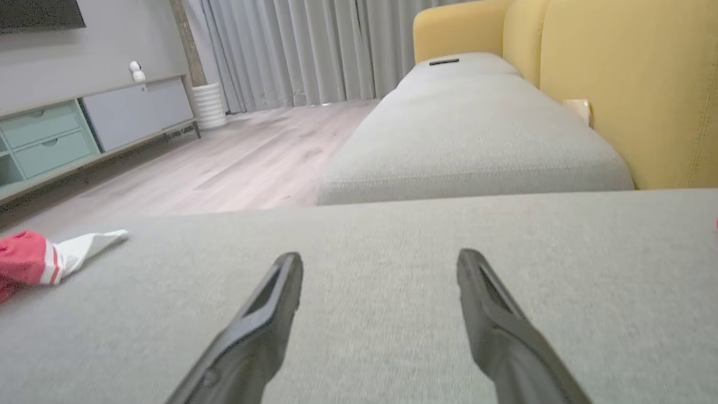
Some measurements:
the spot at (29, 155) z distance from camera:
194.1 cm.
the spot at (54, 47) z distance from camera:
246.6 cm.
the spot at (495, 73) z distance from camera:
156.3 cm.
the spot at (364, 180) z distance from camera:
69.1 cm.
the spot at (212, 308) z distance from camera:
30.4 cm.
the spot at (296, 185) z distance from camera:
177.3 cm.
